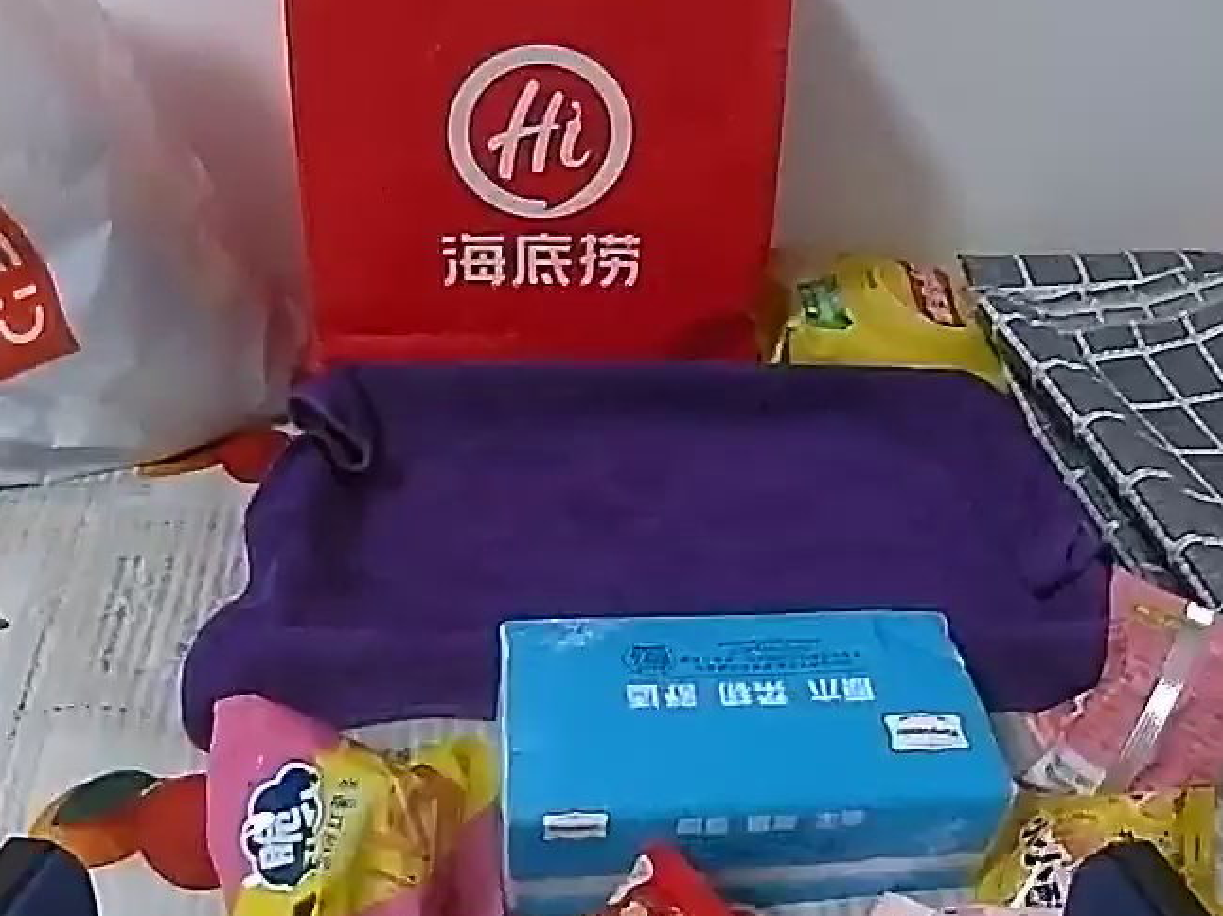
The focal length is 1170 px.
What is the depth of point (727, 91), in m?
0.502
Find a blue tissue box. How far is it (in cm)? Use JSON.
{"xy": [809, 754], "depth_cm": 33.7}
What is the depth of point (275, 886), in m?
0.313
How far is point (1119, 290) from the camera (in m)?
0.620
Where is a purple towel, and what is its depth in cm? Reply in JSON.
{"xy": [440, 506], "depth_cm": 52.9}
